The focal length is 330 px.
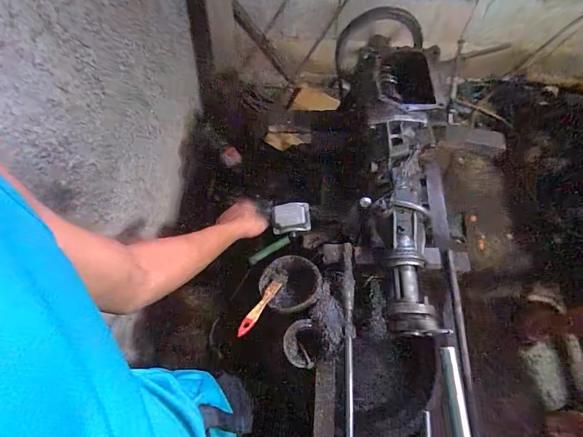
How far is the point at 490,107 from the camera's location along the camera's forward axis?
165.9cm

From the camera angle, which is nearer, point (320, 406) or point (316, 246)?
point (320, 406)

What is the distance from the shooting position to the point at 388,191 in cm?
67.3

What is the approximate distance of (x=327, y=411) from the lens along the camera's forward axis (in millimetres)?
613

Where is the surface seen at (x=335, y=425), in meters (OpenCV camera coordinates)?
(0.079, 0.376, 0.602)

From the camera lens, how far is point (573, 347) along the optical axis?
1.185m

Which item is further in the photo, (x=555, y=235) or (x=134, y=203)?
(x=555, y=235)

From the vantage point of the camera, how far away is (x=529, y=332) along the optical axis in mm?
1275

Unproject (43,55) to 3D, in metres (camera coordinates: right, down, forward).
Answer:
(-0.541, -0.354, 0.722)

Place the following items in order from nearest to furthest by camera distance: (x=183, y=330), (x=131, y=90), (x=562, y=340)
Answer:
(x=183, y=330), (x=131, y=90), (x=562, y=340)

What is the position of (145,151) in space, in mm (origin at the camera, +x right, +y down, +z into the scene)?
(-508, -233, 1155)

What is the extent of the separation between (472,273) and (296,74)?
1.193 m

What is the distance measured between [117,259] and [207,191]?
4.007 feet

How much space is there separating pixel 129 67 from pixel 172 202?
55.6 centimetres

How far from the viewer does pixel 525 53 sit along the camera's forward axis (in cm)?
150.9

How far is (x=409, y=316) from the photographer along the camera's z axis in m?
0.552

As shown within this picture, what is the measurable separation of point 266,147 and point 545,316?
1.316 meters

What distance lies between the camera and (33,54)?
0.689m

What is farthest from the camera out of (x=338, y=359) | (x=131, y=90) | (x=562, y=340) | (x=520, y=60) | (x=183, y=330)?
(x=520, y=60)

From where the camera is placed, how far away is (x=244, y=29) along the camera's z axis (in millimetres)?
1568

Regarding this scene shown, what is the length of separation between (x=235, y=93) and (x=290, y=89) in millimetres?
317

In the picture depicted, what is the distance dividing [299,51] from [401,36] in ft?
2.340
